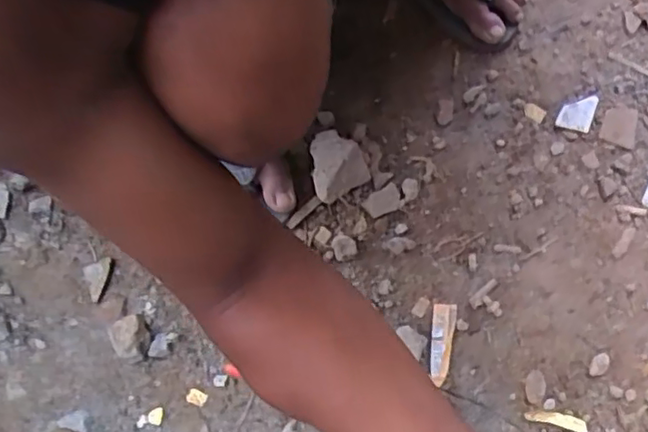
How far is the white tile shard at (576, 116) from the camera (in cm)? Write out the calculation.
Endpoints: (594, 95), (583, 133)
Real size: about 4.6 cm
Size in the image = sqrt((594 - 583)^2 + (133 - 95)^2) = 40 px
Focal length: about 630 px
Distance = focal length * real size / size in the image = 630 * 4.6 / 40 = 72.5 cm
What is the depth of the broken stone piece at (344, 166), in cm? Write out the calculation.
Endpoints: (321, 131), (344, 194)
Real size: about 7.2 cm
Size in the image = sqrt((344 - 321)^2 + (194 - 131)^2) = 67 px
Distance = focal length * real size / size in the image = 630 * 7.2 / 67 = 67.7 cm
